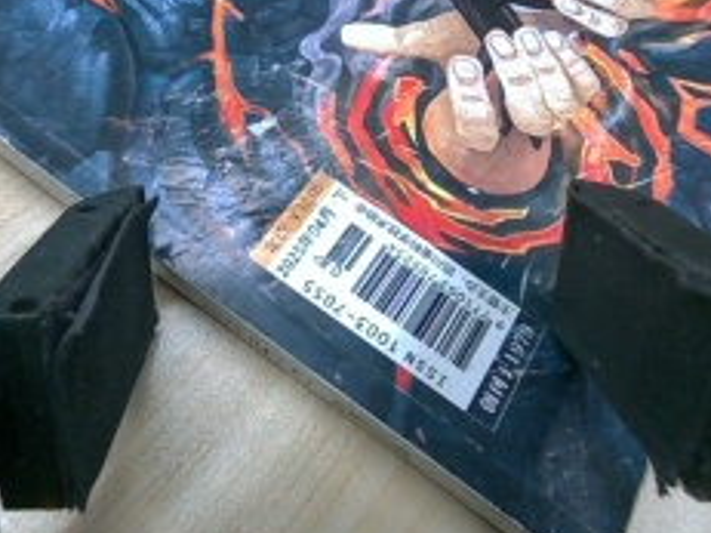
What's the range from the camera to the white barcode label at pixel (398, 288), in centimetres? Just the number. 9.6
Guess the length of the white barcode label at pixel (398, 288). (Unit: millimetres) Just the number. 36
